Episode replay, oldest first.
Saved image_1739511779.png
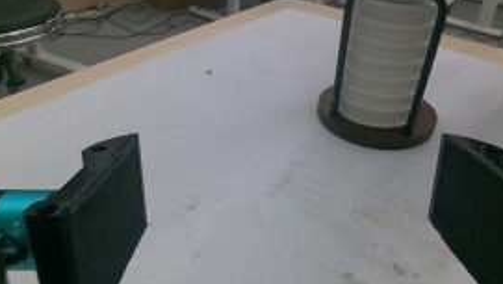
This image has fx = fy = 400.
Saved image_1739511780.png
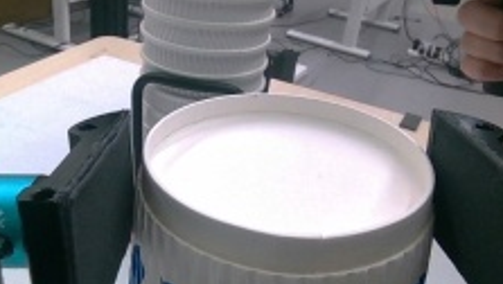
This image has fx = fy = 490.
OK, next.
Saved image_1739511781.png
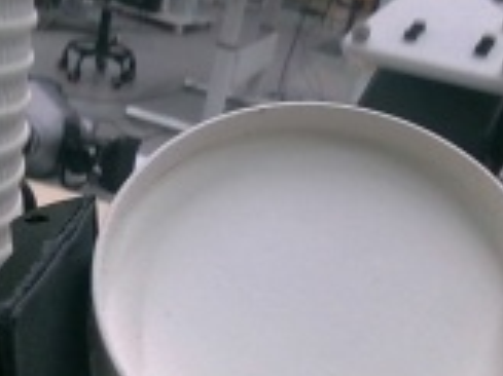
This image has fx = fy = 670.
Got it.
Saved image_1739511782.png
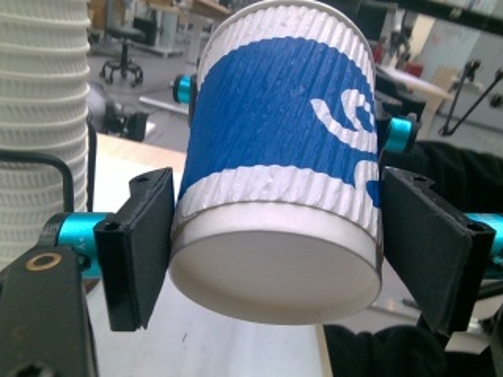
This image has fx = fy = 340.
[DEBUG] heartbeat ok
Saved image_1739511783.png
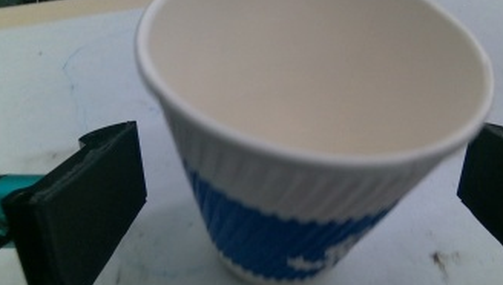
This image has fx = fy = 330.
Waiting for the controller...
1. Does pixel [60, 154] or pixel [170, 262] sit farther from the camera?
Pixel [60, 154]
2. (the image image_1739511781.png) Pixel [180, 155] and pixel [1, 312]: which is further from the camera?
Pixel [180, 155]
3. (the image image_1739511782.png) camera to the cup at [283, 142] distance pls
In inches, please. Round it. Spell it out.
Three inches
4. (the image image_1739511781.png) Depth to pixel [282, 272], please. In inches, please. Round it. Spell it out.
Four inches
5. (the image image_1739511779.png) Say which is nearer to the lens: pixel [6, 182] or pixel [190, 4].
Pixel [6, 182]
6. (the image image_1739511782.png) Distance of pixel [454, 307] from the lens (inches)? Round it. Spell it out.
Three inches
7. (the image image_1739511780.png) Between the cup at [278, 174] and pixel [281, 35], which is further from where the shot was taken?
Pixel [281, 35]
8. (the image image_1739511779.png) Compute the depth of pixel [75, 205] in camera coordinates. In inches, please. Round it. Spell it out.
Three inches
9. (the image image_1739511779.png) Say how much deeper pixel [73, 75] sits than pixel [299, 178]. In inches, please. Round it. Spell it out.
Five inches
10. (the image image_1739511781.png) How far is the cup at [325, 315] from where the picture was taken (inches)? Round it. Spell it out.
Three inches
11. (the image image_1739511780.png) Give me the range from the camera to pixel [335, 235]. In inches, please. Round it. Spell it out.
Three inches
